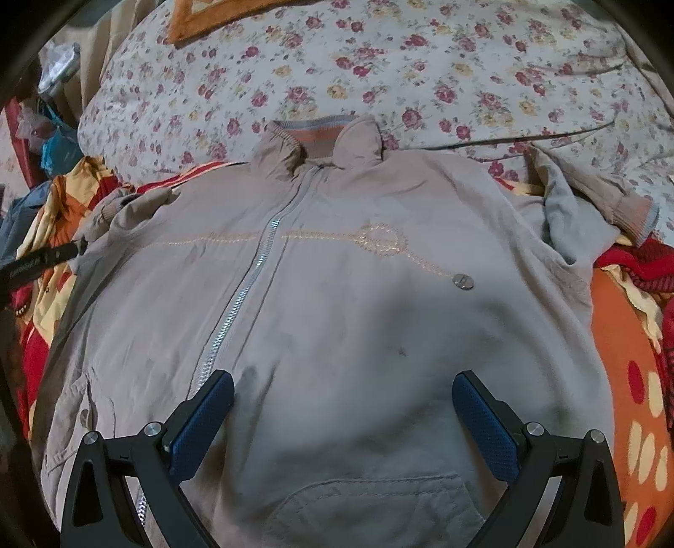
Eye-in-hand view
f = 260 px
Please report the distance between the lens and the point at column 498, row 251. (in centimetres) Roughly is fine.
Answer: about 16 cm
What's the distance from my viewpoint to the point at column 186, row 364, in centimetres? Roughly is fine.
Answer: about 13 cm
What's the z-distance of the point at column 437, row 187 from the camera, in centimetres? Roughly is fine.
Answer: about 24 cm
